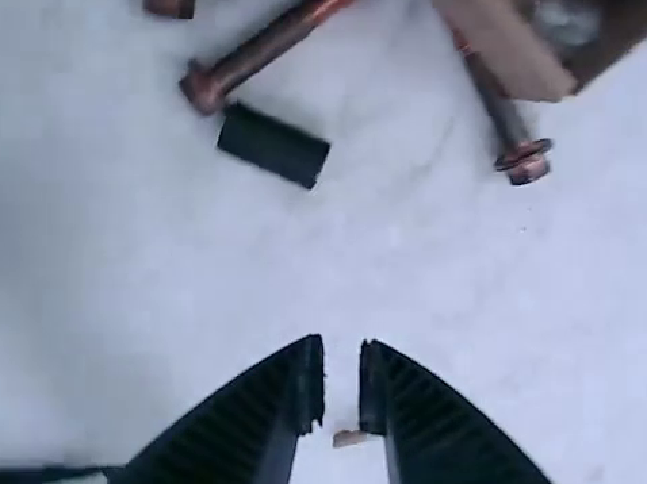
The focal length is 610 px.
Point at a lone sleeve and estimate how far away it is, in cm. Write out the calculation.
Position in the image: (272, 146)
Edge pixels: (223, 123), (321, 167)
Apparent span = √((321 - 223)² + (167 - 123)²) = 107 px
Physical span ≈ 3.4 cm
Depth = focal length · physical span / apparent span = 610 · 3.4 / 107 = 19.4 cm
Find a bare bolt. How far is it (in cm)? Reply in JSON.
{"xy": [278, 31], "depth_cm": 18.5}
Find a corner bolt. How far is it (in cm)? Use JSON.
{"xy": [501, 107], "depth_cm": 20.2}
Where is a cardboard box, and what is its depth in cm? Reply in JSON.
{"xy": [493, 31], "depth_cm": 16.3}
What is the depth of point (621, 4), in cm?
18.8
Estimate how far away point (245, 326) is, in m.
0.23
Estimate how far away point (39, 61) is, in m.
0.20
